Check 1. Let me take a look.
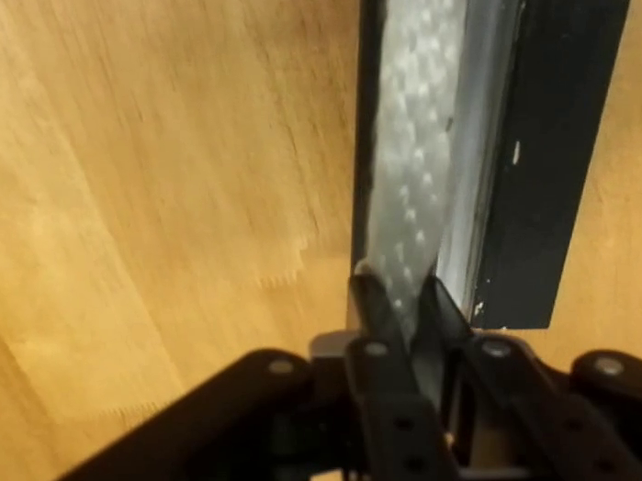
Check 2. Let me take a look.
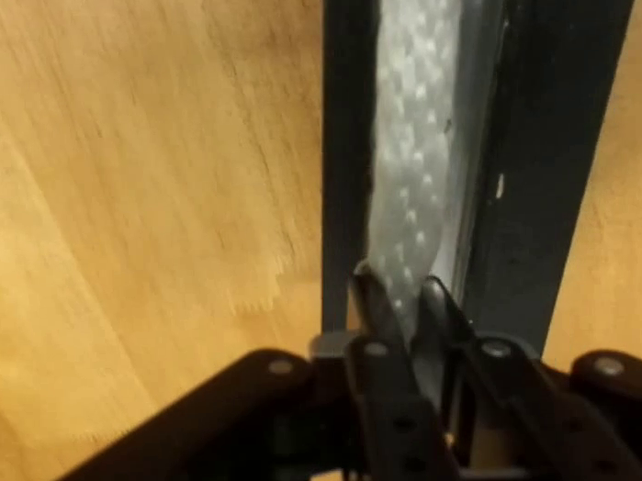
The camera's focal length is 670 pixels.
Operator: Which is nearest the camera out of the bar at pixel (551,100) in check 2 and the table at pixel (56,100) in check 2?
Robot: bar
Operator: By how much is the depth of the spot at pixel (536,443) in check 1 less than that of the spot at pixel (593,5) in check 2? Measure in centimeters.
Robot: 5.6
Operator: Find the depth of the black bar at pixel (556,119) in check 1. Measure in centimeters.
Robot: 19.3
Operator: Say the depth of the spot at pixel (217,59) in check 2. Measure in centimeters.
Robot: 22.0
